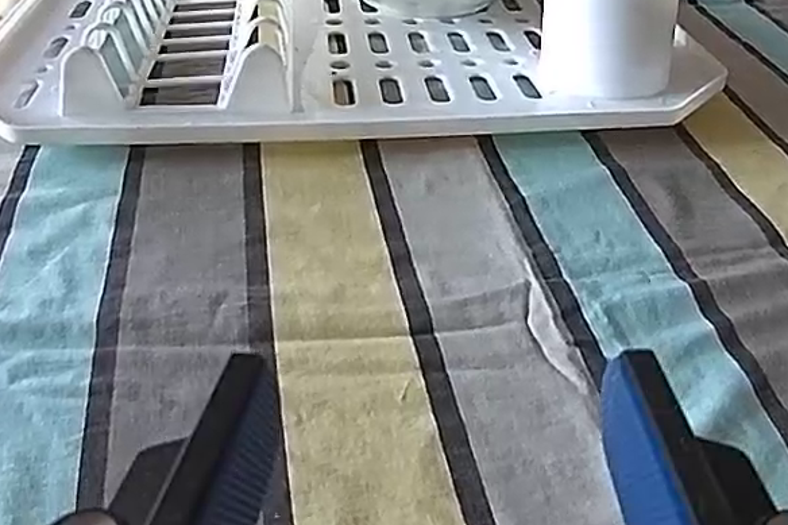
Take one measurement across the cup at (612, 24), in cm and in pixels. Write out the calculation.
Real span ~ 6.4 cm
Opposite edges: (542, 19), (673, 29)
Apparent span = sqrt((673 - 542)**2 + (29 - 19)**2) = 131 px
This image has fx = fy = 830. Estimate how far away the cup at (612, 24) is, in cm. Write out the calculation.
Distance from the camera = focal length * real span / apparent span = 830 * 6.4 / 131 = 40.5 cm
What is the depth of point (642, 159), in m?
0.370
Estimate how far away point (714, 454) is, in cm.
9.2
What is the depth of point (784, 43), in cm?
51.7
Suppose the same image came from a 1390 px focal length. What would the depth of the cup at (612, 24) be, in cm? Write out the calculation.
Distance from the camera = focal length * real span / apparent span = 1390 * 6.4 / 131 = 67.9 cm
